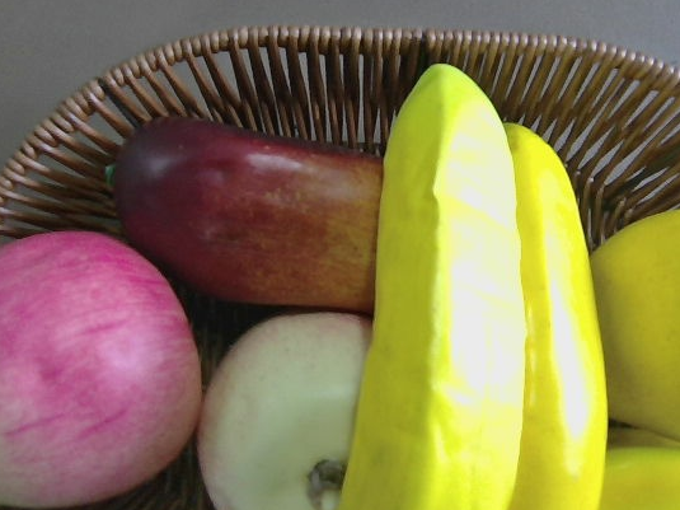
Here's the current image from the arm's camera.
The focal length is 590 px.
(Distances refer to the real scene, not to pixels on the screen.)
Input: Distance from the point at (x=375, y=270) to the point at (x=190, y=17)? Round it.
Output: About 5 in.
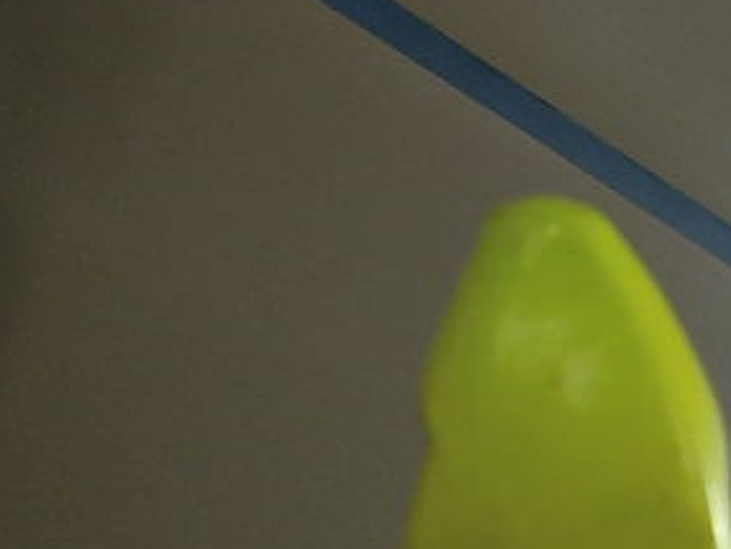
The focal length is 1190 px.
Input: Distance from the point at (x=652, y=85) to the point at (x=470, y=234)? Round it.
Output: About 3 in.
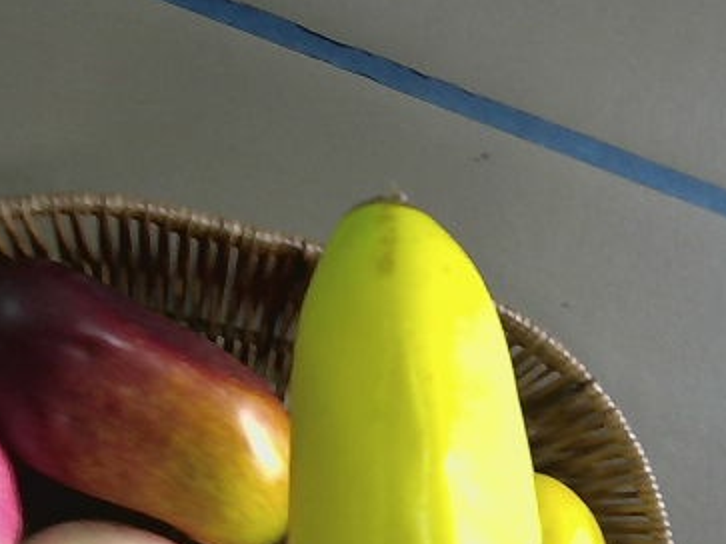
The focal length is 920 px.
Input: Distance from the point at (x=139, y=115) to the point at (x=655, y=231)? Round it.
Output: About 8 in.
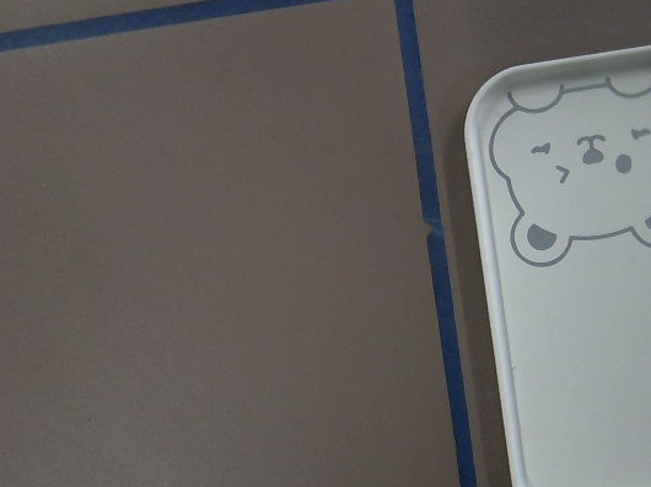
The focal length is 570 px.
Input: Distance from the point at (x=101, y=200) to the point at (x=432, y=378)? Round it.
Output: About 8 in.
